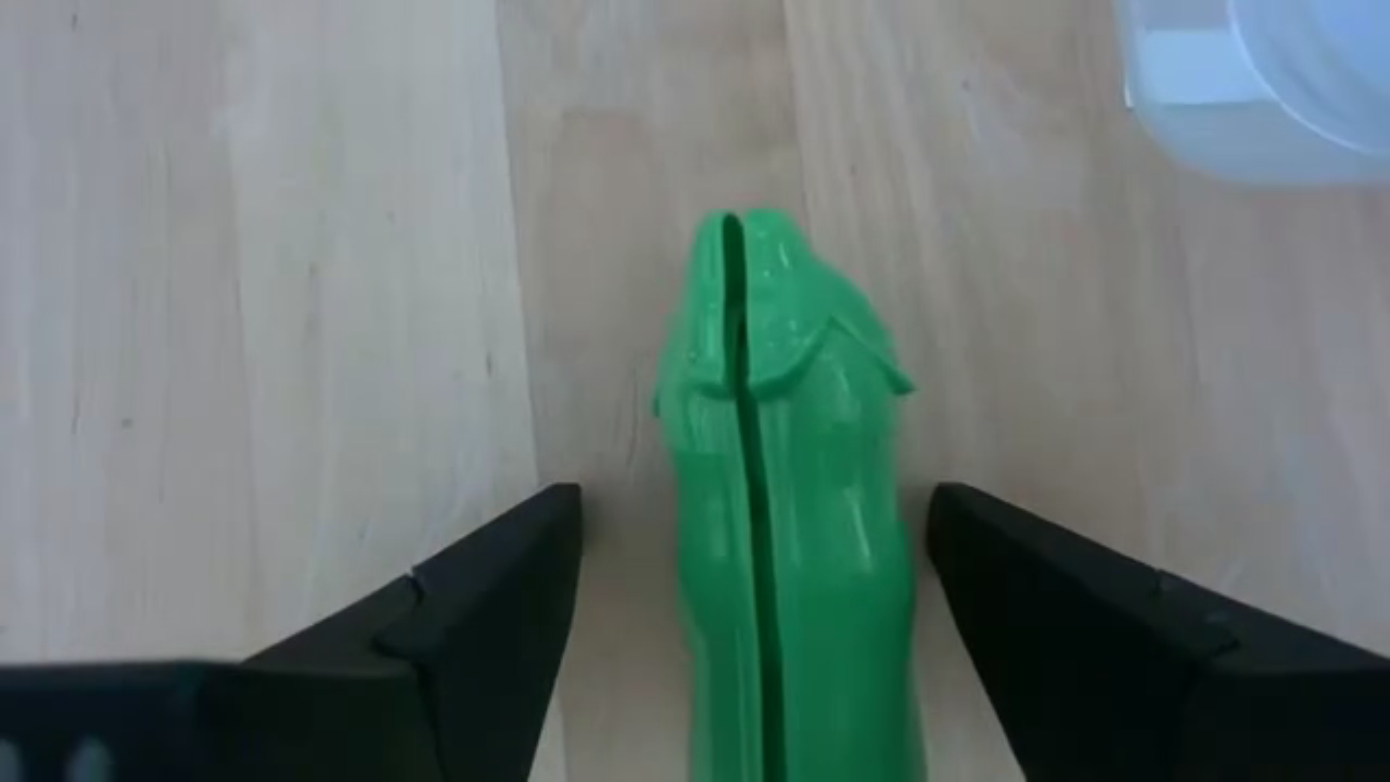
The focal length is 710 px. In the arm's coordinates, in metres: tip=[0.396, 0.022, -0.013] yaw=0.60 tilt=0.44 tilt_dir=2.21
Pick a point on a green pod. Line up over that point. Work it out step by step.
Green pod: pixel (776, 500)
Spot straight below the gripper: (765, 519)
Error right in the picture ≈ 0.000 m
Error up in the picture ≈ 0.005 m
Picture right, in the arm's axes = (cos(yaw), sin(yaw)) = (cos(0.60), sin(0.60)) = (0.825, 0.565)
Picture up, in the arm's axes = (-sin(yaw), cos(yaw)) = (-0.565, 0.825)
Move = error right × picture right + error up × picture up = 0.000 × (0.825, 0.565) + 0.005 × (-0.565, 0.825) = (-0.003, 0.004) m
Goal = tip + move = (0.396, 0.022) + (-0.003, 0.004) = (0.393, 0.026) m
Length of the move = √((-0.003)² + 0.004²) = 0.005 m
Lined up before moving (within 0.02 m)? 0.005 < 0.02, so yes
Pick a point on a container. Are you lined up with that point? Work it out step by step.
Container: pixel (1273, 79)
Spot straight below the gripper: (765, 519)
Error right in the picture ≈ 0.076 m
Error up in the picture ≈ 0.065 m
Picture right, in the arm's axes = (cos(yaw), sin(yaw)) = (cos(0.60), sin(0.60)) = (0.825, 0.565)
Picture up, in the arm's axes = (-sin(yaw), cos(yaw)) = (-0.565, 0.825)
Move = error right × picture right + error up × picture up = 0.076 × (0.825, 0.565) + 0.065 × (-0.565, 0.825) = (0.026, 0.097) m
Goal = tip + move = (0.396, 0.022) + (0.026, 0.097) = (0.422, 0.119) m
Length of the move = √(0.026² + 0.097²) = 0.100 m
Lined up (within 0.02 m)? 0.100 ≥ 0.02, so no
